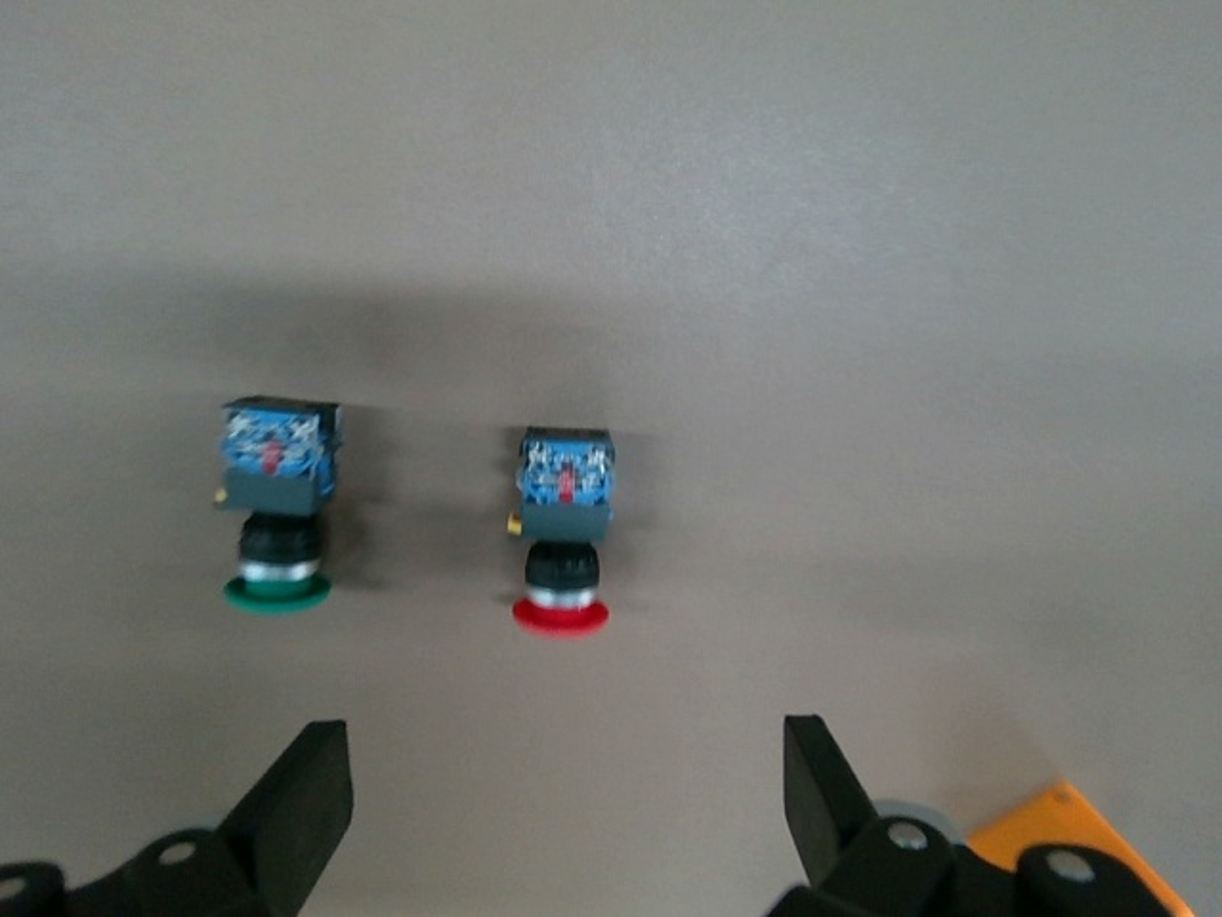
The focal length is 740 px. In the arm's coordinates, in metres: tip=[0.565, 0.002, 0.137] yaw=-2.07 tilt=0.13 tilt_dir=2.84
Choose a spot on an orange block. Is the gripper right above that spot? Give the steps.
Orange block: pixel (1058, 816)
Going straight down, the gripper lands at: (575, 544)
Error right in the picture ≈ 0.219 m
Error up in the picture ≈ -0.145 m
Picture right, in the arm's axes = (cos(yaw), sin(yaw)) = (cos(-2.07), sin(-2.07)) = (-0.479, -0.878)
Picture up, in the arm's axes = (-sin(yaw), cos(yaw)) = (0.878, -0.479)
Move = error right × picture right + error up × picture up = 0.219 × (-0.479, -0.878) + (-0.145) × (0.878, -0.479) = (-0.232, -0.123) m
New position = tip + move = (0.565, 0.002) + (-0.232, -0.123) = (0.333, -0.121) m
Distance to move = √((-0.232)² + (-0.123)²) = 0.263 m
Lined up (within 0.02 m)? 0.263 ≥ 0.02, so no
